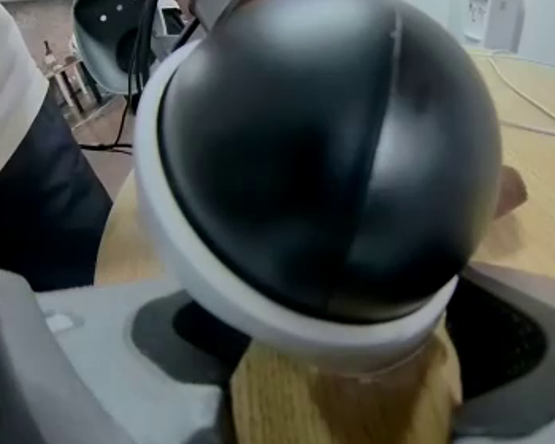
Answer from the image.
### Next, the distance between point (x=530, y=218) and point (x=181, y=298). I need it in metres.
0.182 metres

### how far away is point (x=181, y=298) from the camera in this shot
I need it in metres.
0.106 metres

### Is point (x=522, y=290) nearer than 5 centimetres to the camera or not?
no

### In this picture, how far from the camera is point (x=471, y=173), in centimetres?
5.8 centimetres

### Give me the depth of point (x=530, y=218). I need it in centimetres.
9.1 centimetres

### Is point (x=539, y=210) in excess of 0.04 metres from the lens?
yes

